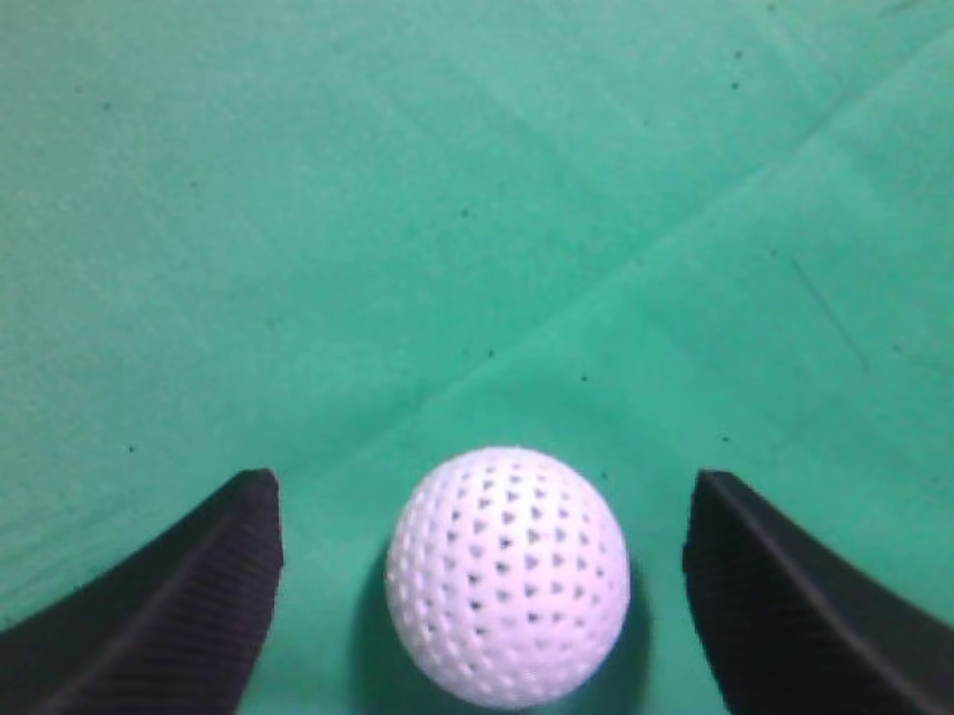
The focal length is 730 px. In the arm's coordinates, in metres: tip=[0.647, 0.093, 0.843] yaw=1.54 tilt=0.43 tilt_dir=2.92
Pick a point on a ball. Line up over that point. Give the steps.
Ball: at (507, 577)
Going straight down, the gripper lands at: (490, 526)
Gap right in the image ≈ 0.000 m
Gap up in the image ≈ -0.004 m
Image right, in the arm's axes = (cos(yaw), sin(yaw)) = (cos(1.54), sin(1.54)) = (0.031, 1.000)
Image up, in the arm's axes = (-sin(yaw), cos(yaw)) = (-1.000, 0.031)
Move = gap right × image right + gap up × image up = 0.000 × (0.031, 1.000) + (-0.004) × (-1.000, 0.031) = (0.004, 0.000) m
New position = tip + move = (0.647, 0.093) + (0.004, 0.000) = (0.651, 0.093) m
Length of the move = √(0.004² + 0.000²) = 0.004 m
Lined up already (within 0.02 m)? 0.004 < 0.02, so yes
